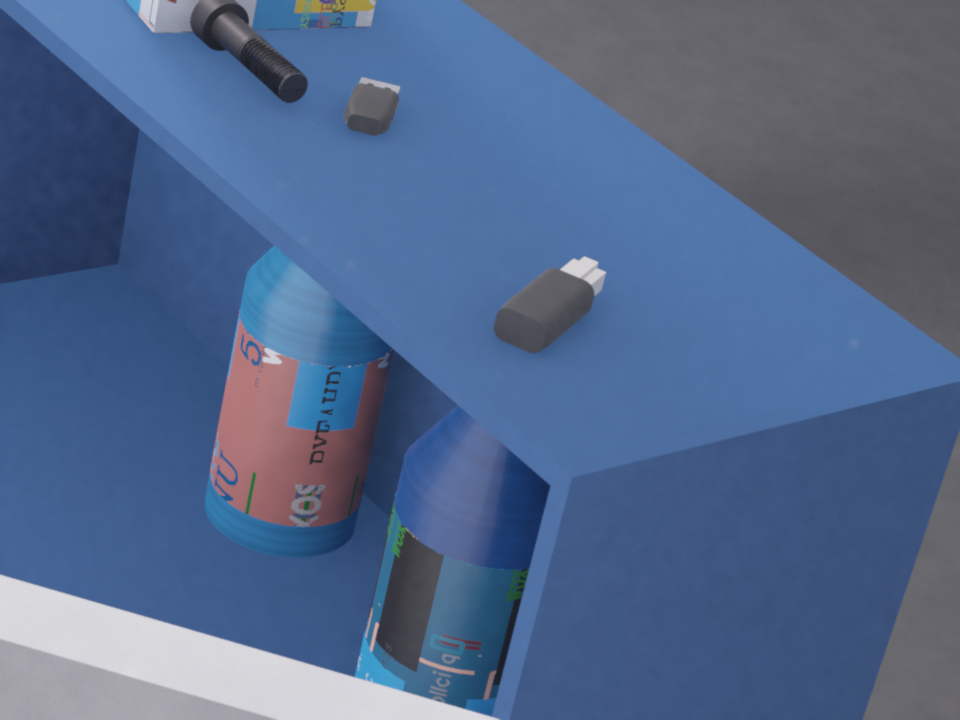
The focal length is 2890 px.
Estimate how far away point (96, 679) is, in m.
0.561
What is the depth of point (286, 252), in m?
0.918
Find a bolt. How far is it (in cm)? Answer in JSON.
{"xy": [247, 47], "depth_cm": 100.2}
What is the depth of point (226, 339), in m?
1.270
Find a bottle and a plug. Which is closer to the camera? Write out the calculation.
Bottle: pixel (295, 416), depth ≈ 112.2 cm
Plug: pixel (549, 305), depth ≈ 88.4 cm
Depths: 88.4 < 112.2
Answer: plug
